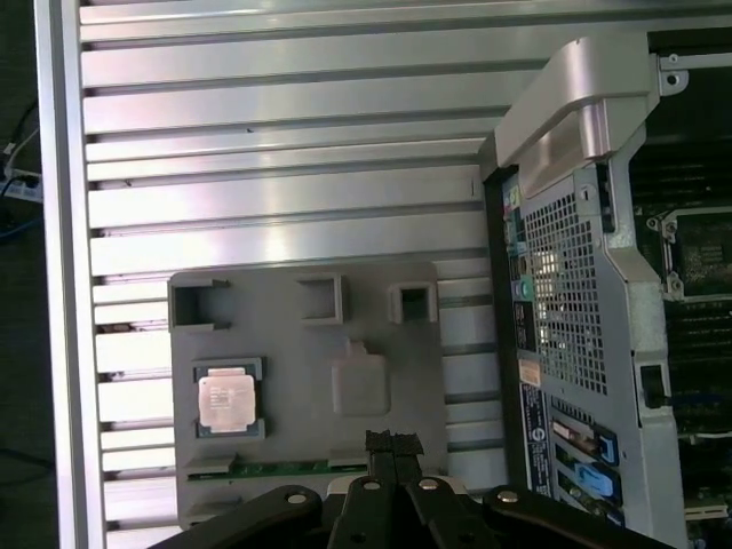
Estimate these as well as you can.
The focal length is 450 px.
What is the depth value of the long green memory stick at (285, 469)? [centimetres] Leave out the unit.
34.9
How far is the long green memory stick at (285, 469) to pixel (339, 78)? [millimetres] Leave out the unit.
323
